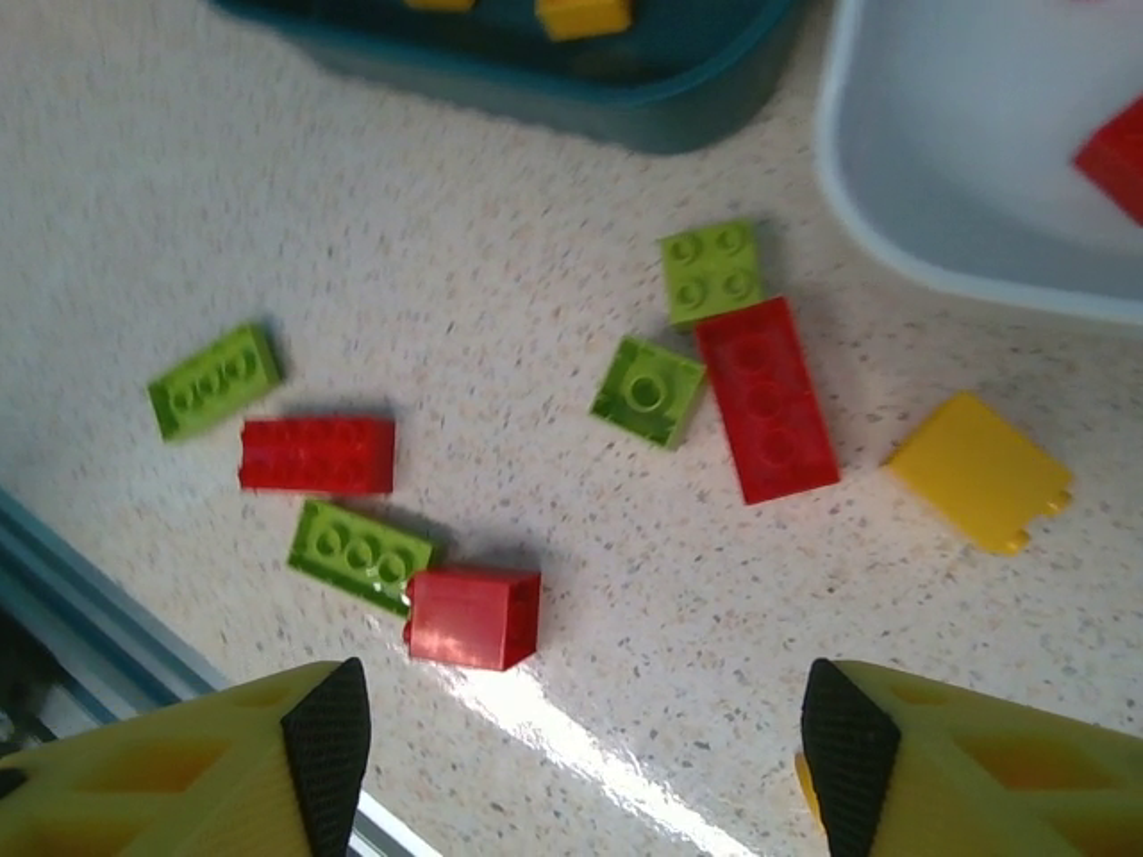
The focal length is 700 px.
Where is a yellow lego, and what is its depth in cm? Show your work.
Position in the image: (967, 459)
Edges: (924, 423), (1032, 516)
Size in pixels = √((1032 - 924)² + (516 - 423)²) = 143 px
True size ≈ 3.9 cm
Depth = focal length · true size / size in pixels = 700 · 3.9 / 143 = 19.1 cm
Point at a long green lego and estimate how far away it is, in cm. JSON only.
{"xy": [233, 374], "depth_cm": 31.6}
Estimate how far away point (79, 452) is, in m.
0.353
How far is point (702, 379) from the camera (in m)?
0.237
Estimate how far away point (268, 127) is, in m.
0.332
